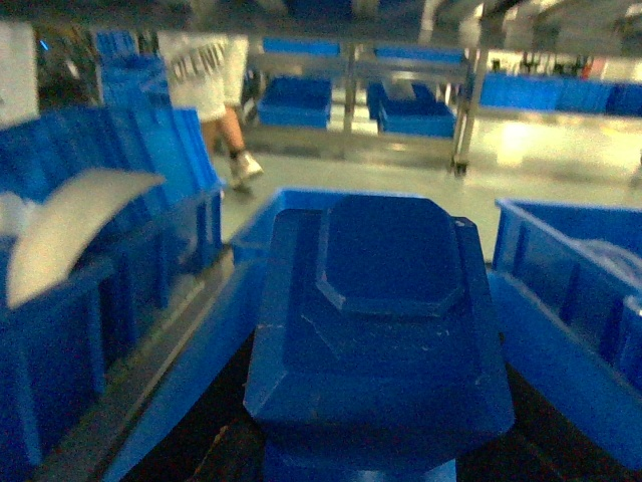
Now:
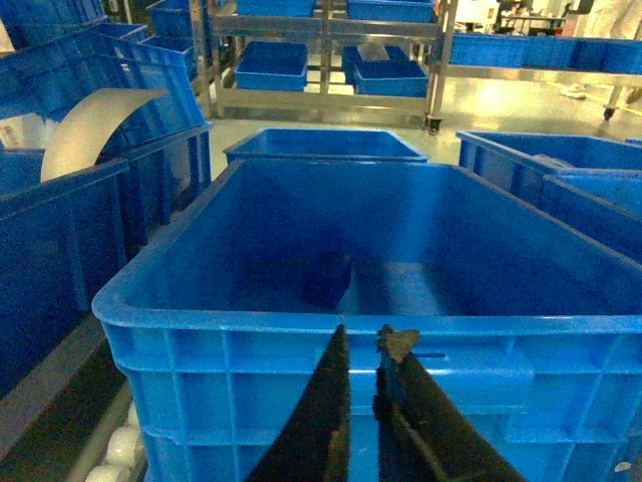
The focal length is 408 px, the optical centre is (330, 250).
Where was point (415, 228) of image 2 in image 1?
hidden
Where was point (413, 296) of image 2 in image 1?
hidden
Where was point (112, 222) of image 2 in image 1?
[88, 338]
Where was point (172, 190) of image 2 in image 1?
[173, 267]
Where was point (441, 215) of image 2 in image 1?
hidden
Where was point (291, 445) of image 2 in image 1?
on the gripper
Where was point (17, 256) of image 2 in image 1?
out of view
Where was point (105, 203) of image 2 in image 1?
[78, 320]
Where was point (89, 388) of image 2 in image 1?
out of view
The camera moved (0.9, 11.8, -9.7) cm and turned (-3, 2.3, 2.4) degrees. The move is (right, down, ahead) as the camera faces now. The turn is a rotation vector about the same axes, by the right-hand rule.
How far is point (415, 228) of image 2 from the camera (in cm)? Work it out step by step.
Same point in image 1: hidden, so can't triangulate
Depth: about 60.7 cm
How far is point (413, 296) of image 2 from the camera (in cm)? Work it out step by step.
Same point in image 1: hidden, so can't triangulate
Depth: about 54.5 cm
